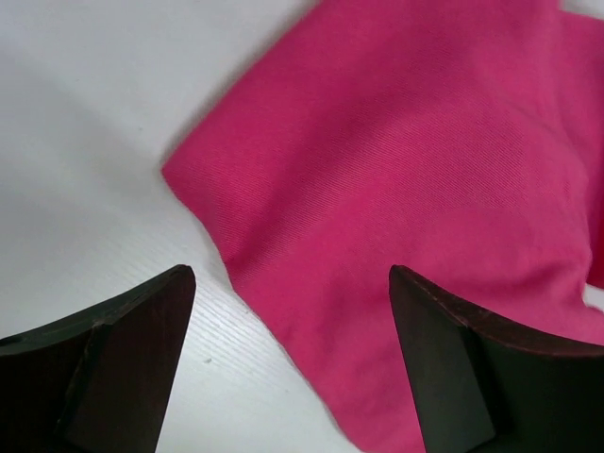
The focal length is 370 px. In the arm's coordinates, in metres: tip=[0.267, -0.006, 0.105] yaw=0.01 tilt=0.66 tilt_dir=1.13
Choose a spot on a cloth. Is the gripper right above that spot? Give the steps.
Cloth: pixel (425, 136)
Going straight down, the gripper lands at: (253, 221)
Gap right in the picture: about 0.099 m
Gap up in the picture: about 0.049 m
Picture right, in the arm's axes = (cos(yaw), sin(yaw)) = (cos(0.01), sin(0.01)) = (1.000, 0.010)
Picture up, in the arm's axes = (-sin(yaw), cos(yaw)) = (-0.010, 1.000)
Move = gap right * picture right + gap up * picture up = 0.099 * (1.000, 0.010) + 0.049 * (-0.010, 1.000) = (0.099, 0.050) m
New position = tip + move = (0.267, -0.006) + (0.099, 0.050) = (0.366, 0.044) m
Length of the move = sqrt(0.099^2 + 0.050^2) = 0.111 m
Lined up (within 0.02 m)? 0.111 >= 0.02, so no
